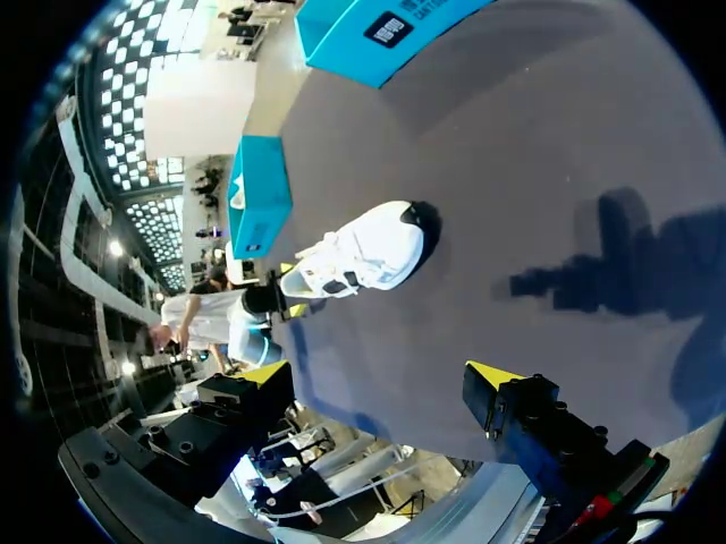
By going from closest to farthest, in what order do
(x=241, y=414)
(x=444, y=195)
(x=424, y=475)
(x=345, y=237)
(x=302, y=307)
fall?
(x=241, y=414), (x=444, y=195), (x=345, y=237), (x=302, y=307), (x=424, y=475)

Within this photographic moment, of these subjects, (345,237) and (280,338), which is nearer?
(345,237)

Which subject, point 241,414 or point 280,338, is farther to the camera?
point 280,338

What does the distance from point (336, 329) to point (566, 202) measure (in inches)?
19.67

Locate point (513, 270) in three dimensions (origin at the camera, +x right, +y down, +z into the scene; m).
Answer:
(0.146, -0.009, 0.231)

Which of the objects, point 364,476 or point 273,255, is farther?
point 364,476

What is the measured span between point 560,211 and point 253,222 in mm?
701

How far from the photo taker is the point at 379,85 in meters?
0.308

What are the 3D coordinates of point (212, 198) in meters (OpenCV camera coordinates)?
(-5.426, -2.603, 6.092)

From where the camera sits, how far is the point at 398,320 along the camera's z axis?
1.239 feet

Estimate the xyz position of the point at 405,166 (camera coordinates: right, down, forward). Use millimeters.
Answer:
(38, -162, 315)

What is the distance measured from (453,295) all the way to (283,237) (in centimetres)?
59.3

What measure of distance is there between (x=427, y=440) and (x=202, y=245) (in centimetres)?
795.7

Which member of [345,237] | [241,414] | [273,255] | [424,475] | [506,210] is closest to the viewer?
[241,414]

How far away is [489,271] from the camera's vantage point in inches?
9.97

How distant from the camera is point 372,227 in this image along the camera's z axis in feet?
0.969

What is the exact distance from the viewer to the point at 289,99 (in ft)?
7.562

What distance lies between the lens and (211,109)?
137.33 inches

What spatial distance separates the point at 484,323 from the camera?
0.266 meters

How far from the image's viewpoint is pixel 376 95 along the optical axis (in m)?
0.326

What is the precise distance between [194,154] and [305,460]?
24.608ft

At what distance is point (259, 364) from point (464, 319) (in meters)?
0.605

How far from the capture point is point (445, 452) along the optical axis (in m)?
0.338
